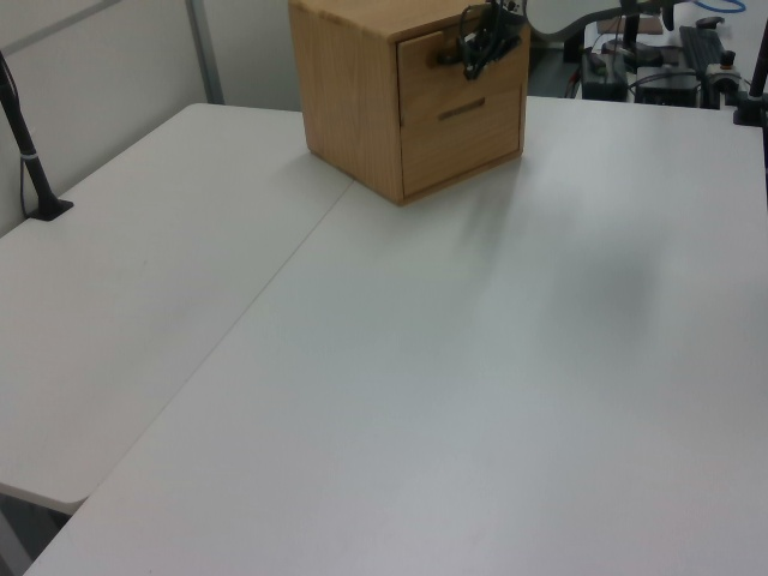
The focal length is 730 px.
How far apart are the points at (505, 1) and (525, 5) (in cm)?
10.9
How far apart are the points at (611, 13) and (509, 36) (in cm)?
25.6
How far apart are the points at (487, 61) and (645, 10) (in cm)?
38.1
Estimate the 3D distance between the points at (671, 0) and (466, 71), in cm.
44.2
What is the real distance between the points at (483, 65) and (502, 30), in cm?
11.4
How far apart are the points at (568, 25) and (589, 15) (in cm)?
3.3
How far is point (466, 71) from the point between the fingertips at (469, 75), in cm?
2.4
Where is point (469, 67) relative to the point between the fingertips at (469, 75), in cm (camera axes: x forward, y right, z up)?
-3.4, -0.4, 0.3
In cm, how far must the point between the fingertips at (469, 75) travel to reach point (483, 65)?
3.7
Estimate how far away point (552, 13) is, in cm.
102.3
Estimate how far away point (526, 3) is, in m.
1.051
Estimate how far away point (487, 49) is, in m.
1.267
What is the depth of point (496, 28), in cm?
120.8
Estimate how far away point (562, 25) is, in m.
1.030
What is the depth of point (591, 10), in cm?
100.0
